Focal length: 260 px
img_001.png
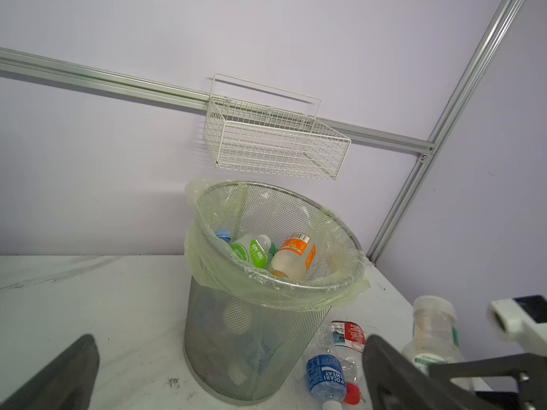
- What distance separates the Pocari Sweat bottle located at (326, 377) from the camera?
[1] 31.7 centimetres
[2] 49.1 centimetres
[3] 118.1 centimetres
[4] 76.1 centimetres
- 2
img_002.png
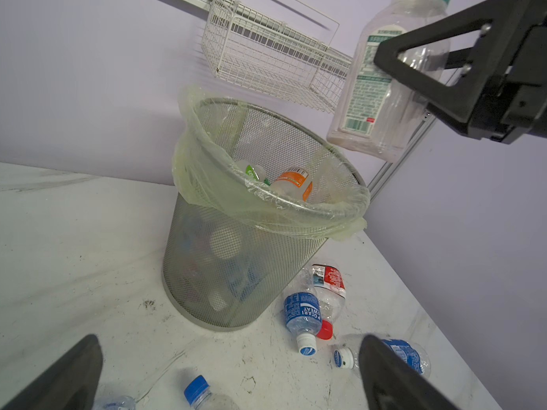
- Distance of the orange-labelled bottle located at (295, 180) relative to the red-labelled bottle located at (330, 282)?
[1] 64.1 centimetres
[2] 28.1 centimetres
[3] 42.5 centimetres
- 2
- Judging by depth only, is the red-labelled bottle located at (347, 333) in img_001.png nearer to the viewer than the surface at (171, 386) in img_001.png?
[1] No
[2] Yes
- 1
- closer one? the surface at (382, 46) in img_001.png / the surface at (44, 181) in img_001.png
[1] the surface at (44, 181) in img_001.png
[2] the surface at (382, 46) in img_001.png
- 1
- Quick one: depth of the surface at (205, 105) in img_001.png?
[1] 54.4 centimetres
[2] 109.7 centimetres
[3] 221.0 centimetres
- 1
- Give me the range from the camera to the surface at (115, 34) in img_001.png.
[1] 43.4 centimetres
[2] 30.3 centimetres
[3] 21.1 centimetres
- 1
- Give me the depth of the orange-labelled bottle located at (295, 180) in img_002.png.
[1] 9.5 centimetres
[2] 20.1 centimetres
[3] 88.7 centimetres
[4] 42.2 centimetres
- 4
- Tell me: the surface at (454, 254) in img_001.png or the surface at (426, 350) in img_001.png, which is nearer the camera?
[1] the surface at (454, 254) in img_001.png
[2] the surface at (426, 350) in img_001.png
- 2
